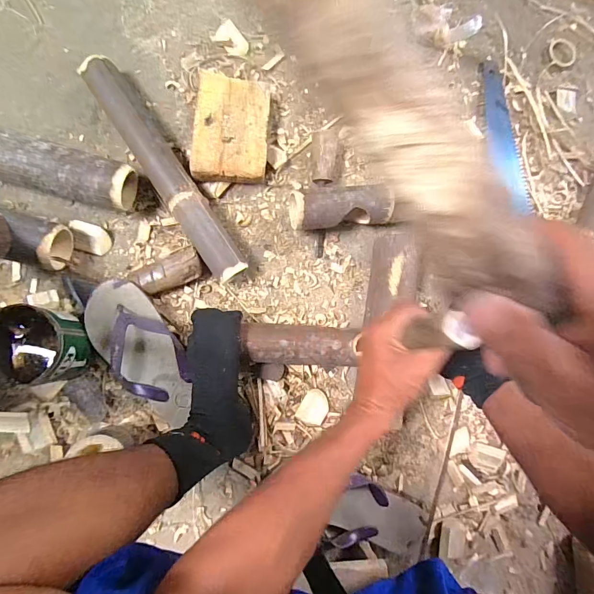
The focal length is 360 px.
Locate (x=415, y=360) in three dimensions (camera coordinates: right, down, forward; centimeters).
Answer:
(12.0, 6.4, 36.8)

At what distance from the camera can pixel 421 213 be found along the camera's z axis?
0.164 m

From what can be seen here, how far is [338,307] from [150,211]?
1.126ft

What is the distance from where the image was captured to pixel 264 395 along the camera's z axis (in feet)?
1.896

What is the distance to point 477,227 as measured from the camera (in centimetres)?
15.7

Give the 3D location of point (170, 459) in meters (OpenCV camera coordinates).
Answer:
(-0.143, 0.183, 0.409)

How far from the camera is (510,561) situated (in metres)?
0.628

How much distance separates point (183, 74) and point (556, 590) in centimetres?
108.2

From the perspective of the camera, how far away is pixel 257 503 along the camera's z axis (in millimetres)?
313

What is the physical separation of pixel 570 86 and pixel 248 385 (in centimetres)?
82.5

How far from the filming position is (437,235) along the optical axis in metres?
0.167

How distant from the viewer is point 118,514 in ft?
1.032

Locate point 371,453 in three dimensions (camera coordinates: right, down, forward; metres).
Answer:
(0.126, 0.263, 0.610)

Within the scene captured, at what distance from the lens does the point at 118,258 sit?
0.572 metres

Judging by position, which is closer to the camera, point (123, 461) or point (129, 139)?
point (123, 461)

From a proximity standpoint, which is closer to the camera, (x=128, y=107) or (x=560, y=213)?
(x=128, y=107)

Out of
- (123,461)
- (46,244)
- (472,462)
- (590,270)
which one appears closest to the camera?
(590,270)

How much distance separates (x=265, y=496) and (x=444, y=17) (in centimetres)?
77.3

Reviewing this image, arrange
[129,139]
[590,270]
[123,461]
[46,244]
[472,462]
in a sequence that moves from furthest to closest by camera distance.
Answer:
1. [472,462]
2. [129,139]
3. [46,244]
4. [123,461]
5. [590,270]

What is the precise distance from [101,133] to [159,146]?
0.391 ft

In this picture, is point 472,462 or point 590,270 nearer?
point 590,270

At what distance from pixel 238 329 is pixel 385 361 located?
22.8cm

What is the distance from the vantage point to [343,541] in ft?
1.857
